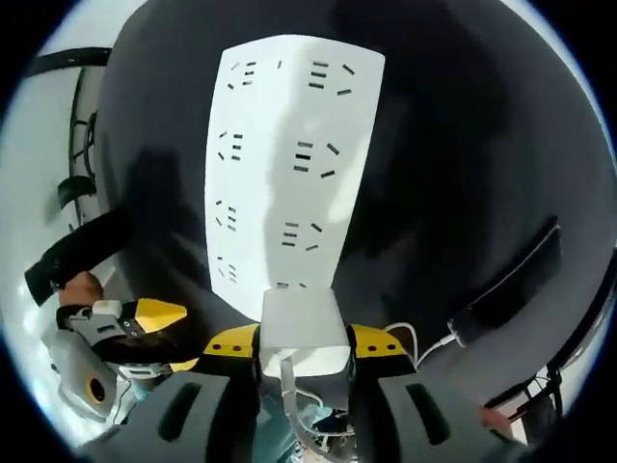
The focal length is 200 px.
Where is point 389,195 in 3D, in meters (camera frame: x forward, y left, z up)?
(0.129, -0.056, 0.023)

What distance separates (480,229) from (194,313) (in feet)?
1.143

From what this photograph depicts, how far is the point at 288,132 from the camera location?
0.097 m

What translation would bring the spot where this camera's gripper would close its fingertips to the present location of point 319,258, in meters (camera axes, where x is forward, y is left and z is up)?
(-0.003, 0.004, 0.038)

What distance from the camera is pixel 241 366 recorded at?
0.211ft

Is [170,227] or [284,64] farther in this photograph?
[170,227]

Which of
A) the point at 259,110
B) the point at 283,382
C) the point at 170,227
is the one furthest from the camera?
the point at 170,227

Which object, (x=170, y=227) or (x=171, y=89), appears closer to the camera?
(x=171, y=89)

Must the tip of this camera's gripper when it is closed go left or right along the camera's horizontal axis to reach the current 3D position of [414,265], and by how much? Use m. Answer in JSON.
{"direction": "right", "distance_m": 0.072}

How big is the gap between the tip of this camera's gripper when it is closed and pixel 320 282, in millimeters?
22

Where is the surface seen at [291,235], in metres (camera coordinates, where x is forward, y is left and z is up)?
(0.119, 0.009, -0.003)

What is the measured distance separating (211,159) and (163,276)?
0.717ft

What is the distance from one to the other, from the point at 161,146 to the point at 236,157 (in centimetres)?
12.6

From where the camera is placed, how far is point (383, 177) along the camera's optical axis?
0.125 meters

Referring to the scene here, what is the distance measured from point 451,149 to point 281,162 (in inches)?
4.42

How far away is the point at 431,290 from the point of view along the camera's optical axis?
0.147m

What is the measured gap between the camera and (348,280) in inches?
6.39

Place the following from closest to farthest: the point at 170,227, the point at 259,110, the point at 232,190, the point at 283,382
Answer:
the point at 283,382 → the point at 259,110 → the point at 232,190 → the point at 170,227

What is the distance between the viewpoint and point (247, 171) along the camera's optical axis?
110 mm

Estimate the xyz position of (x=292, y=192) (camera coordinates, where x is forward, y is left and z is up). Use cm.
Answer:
(11.0, 0.8, 2.1)

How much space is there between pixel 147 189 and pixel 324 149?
0.214 m

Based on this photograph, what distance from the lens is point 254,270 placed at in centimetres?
13.2

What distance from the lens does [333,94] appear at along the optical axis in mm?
86

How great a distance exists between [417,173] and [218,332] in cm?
30.4

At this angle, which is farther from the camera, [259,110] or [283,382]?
[259,110]

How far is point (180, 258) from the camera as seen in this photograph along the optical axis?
207 mm

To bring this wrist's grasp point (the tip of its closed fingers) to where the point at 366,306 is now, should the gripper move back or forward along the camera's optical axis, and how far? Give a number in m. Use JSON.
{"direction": "forward", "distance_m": 0.041}
